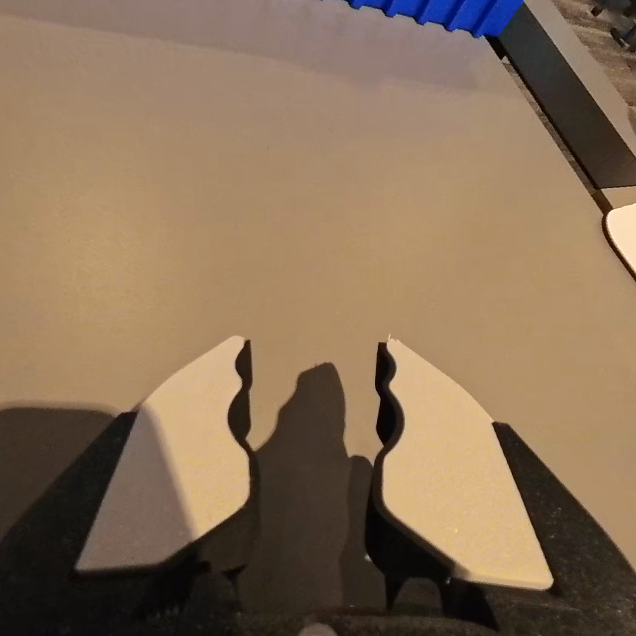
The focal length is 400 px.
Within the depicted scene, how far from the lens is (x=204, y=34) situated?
25.5cm

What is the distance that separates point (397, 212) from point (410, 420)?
0.176 m

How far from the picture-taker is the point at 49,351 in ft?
0.458

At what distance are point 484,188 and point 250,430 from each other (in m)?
0.236

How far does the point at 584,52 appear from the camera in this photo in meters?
0.486

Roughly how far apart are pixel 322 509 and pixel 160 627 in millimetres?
108

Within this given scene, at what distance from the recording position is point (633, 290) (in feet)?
0.989

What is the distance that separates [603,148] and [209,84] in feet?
1.173

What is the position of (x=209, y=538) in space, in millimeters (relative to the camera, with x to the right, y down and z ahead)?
(-18, 37, 62)

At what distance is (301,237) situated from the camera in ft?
0.683

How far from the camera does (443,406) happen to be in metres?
0.097

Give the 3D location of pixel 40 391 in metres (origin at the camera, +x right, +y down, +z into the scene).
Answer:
(-0.093, 0.026, 0.132)

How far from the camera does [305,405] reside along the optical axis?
0.540ft

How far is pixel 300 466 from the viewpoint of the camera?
151mm

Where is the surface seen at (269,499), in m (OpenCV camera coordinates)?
(-0.018, 0.068, 0.141)

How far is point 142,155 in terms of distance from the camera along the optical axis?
7.74 inches
